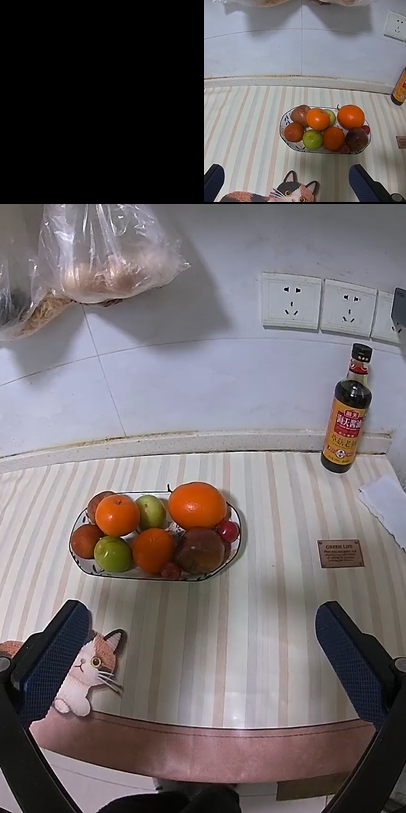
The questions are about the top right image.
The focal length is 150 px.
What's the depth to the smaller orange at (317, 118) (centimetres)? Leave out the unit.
37.2
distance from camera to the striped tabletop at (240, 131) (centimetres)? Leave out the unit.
44.3
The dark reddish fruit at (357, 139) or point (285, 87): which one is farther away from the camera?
point (285, 87)
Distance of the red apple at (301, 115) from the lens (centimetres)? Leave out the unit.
41.3
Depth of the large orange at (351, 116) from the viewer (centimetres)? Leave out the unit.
41.3
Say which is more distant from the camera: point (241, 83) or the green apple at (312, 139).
point (241, 83)
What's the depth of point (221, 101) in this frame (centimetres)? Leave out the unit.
52.2
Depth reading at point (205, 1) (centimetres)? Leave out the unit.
31.5
